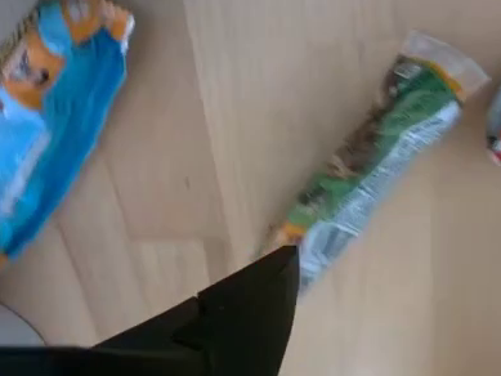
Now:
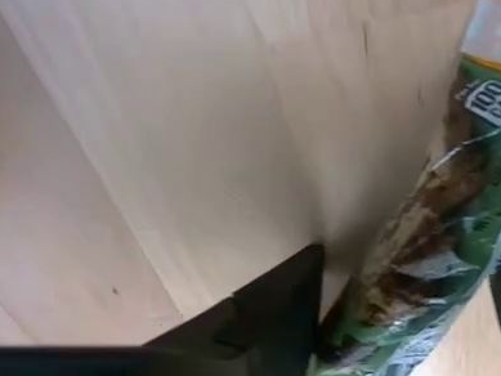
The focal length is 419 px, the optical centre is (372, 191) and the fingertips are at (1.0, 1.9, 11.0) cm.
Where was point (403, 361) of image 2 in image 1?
[343, 229]
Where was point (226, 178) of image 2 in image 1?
[278, 119]
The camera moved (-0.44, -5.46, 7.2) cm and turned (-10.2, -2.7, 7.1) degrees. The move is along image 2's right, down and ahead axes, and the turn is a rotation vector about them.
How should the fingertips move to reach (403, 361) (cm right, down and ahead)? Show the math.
Match in image 1: (343, 229)
Lens distortion: small
Corrected for the turn = (343, 229) rotated by (10.2, 2.7, -7.1) degrees = (363, 156)
Disparity in y = 156 - 361 = -205 px
Pixels from centre = 156 - 191 = -35 px
Depth = (focal length · move down - pixels from centre · move ahead) / disparity = (419 · (-5.46) - (-35) · 7.2) / (-205) = (-2287.74 - (-252)) / (-205) = -2035.74 / (-205) = 9.9 cm
Right of the camera = (x - centre x) · depth / focal length = (403 - 372) · 9.9 / 419 = 0.7 cm
Down from the camera = (y - centre y) · depth / focal length = (361 - 191) · 9.9 / 419 = 4.0 cm
Offset = (right, down, depth) - fingertips = (0.7, 4.0, 9.9) - (1.0, 1.9, 11.0) = (-0.3, 2.1, -1.1) cm
Between the fingers? maybe
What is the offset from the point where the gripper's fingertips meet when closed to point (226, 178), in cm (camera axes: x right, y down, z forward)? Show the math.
Match in image 1: (278, 119)
Lens distortion: small
Corrected for the turn = (278, 119) rotated by (10.2, 2.7, -7.1) degrees = (282, 52)
Disparity in y = 52 - 178 = -126 px
Pixels from centre = 52 - 191 = -139 px
Depth = (focal length · move down - pixels from centre · move ahead) / disparity = (419 · (-5.46) - (-139) · 7.2) / (-126) = (-2287.74 - (-1000.8)) / (-126) = -1286.94 / (-126) = 10.2 cm
Right of the camera = (x - centre x) · depth / focal length = (226 - 372) · 10.2 / 419 = -3.6 cm
Down from the camera = (y - centre y) · depth / focal length = (178 - 191) · 10.2 / 419 = -0.3 cm
Offset = (right, down, depth) - fingertips = (-3.6, -0.3, 10.2) - (1.0, 1.9, 11.0) = (-4.6, -2.2, -0.8) cm
Between the fingers? no
